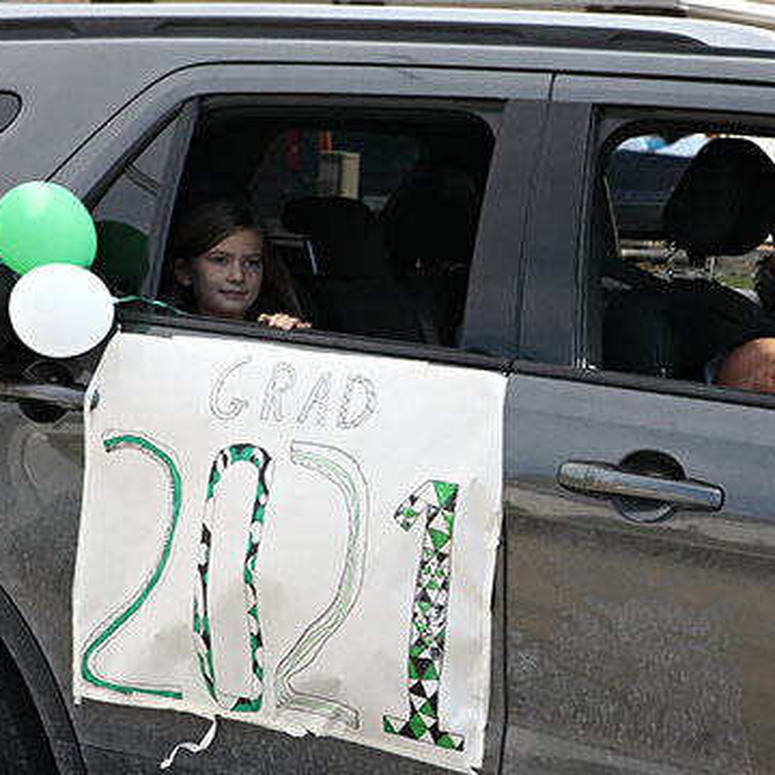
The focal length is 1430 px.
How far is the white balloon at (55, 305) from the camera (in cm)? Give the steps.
Edges: (7, 311), (115, 311)
True span ≈ 19.7 cm
Span in the image = 115 - 7 = 108 px
Distance from the camera = focal length * true span / span in the image = 1430 * 19.7 / 108 = 260.8 cm
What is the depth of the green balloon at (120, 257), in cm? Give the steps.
Edges: (120, 221), (120, 295)
True span ≈ 14.8 cm
Span in the image = 295 - 221 = 74 px
Distance from the camera = focal length * true span / span in the image = 1430 * 14.8 / 74 = 286.0 cm
